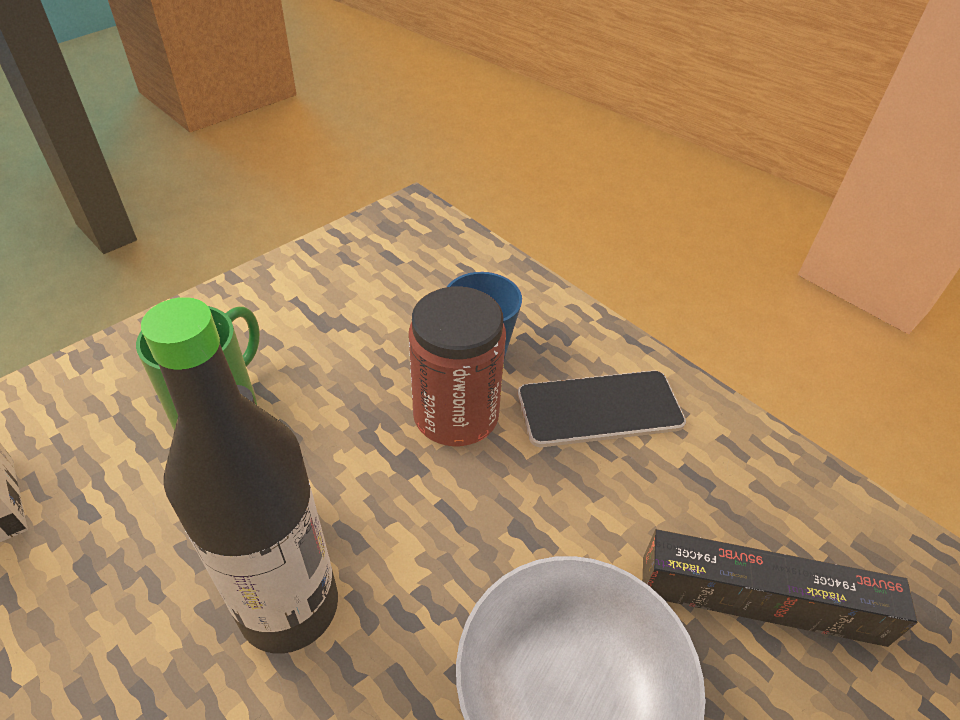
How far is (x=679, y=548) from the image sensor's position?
524 millimetres

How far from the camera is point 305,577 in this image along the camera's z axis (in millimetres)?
451

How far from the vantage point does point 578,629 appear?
0.520 m

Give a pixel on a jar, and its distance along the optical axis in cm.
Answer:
[456,364], 55.4 cm

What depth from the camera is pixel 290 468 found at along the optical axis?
388 mm

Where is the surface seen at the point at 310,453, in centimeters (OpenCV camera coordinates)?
(-15.4, 8.5, 62.7)

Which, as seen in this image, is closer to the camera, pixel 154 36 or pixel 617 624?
pixel 617 624

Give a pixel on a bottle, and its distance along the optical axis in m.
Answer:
(240, 488), 0.365 m

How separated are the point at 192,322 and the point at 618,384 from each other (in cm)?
46.2

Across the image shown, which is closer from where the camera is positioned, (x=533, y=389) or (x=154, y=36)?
(x=533, y=389)

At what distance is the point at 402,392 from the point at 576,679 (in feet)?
1.004

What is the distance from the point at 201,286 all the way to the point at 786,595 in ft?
2.137

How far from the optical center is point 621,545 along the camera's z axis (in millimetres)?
576

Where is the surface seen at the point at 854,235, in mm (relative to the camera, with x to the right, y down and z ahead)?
(1092, -363, 2020)

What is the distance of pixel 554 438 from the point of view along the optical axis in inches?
25.13

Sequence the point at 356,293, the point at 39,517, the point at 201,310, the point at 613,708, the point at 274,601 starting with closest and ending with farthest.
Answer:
the point at 201,310, the point at 274,601, the point at 613,708, the point at 39,517, the point at 356,293

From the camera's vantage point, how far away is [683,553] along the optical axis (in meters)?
0.521

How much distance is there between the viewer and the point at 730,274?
2215 millimetres

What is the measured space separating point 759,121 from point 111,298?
2.284 metres
